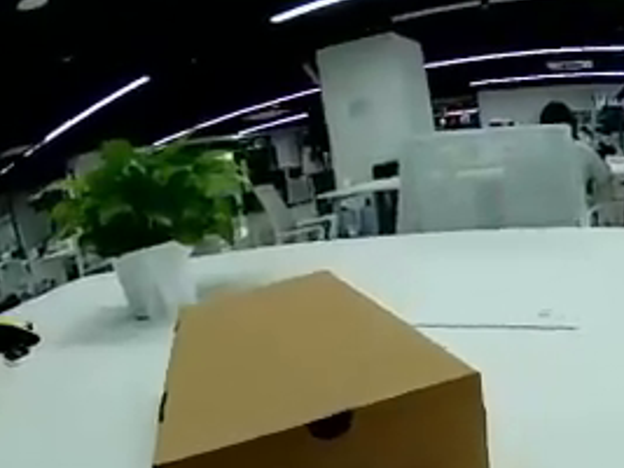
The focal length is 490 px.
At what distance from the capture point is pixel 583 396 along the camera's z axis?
0.334m

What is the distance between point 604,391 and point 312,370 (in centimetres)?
25.2

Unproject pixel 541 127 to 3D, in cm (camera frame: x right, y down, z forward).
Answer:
(57.1, -30.1, 115.6)

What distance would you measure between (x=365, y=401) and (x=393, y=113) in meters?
4.970

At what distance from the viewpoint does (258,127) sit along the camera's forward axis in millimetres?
5824

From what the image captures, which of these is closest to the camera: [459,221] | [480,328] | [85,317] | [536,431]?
[536,431]

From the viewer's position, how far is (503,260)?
31.09 inches

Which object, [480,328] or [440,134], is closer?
[480,328]

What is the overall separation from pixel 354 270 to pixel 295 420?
2.307 ft

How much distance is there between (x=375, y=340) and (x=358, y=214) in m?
3.592

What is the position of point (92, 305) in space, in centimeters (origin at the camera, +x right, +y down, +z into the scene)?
(-56.7, 15.5, 116.9)

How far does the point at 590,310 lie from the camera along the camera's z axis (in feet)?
1.659

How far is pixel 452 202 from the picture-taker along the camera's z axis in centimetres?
126.2

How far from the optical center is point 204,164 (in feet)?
3.051

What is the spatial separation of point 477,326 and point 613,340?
0.158 metres

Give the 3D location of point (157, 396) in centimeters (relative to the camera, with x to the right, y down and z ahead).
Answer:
(-17.6, 17.3, 51.0)

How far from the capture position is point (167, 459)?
195 millimetres

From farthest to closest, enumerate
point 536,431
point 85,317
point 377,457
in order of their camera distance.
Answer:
point 85,317
point 536,431
point 377,457

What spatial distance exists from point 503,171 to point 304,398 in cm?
110.9

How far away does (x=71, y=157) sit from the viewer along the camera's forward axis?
579.3 cm

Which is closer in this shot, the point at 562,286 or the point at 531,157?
the point at 562,286

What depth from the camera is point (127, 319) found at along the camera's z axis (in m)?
0.906

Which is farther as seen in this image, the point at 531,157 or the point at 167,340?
the point at 531,157
